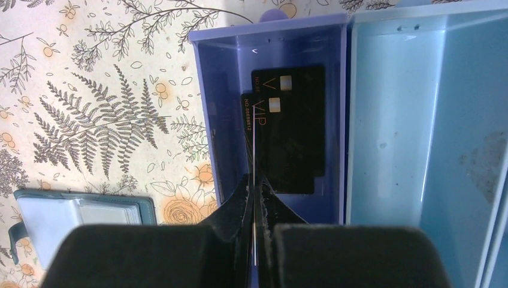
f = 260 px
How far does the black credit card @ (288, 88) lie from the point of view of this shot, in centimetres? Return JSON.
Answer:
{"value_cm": 19.3}
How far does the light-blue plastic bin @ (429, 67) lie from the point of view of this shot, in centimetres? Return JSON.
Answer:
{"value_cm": 17.6}
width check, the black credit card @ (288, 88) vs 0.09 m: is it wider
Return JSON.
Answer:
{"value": false}
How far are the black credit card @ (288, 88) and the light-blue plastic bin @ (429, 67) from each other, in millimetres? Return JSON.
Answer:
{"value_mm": 97}
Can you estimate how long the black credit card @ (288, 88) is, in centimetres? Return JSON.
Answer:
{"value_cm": 10.0}
